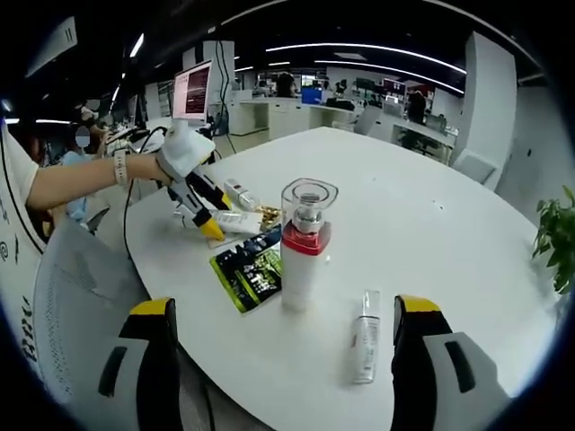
Prompt: How far away from the viewer does the surface at (387,171) sit? Answer in a sentence.
Response: Looking through the camera, the surface at (387,171) is about 58.0 cm away.

Prompt: Check which of the surface at (274,154) and the surface at (301,75) is farther from the camera. Answer in a sentence.
Response: Depth comparison of the surface at (274,154) and the surface at (301,75): the farther is the surface at (301,75).

Prompt: Depth-wise, how much farther is the surface at (245,130) than the surface at (398,153)? Answer in a sentence.
Response: Depth-wise, the surface at (245,130) exceeds the surface at (398,153) by 274.4 cm.

Prompt: Distance of the surface at (346,225) from the lens? Answer in a sentence.
Response: From the look of it, the surface at (346,225) is 35.9 cm from the camera.

Prompt: Depth of the surface at (241,247) from the viewer? Answer in a sentence.
Response: The surface at (241,247) appears at a camera distance of 31.1 cm.

Prompt: The surface at (398,153) and the surface at (346,225): distance? Answer in a sentence.
Response: Measured in 3D, the distance from the surface at (398,153) to the surface at (346,225) is 65.5 cm.

Prompt: What's the 3D distance the surface at (245,130) to the surface at (387,171)? Answer in a sentence.
Response: The surface at (387,171) lies at a distance from the surface at (245,130) of about 349.6 cm.

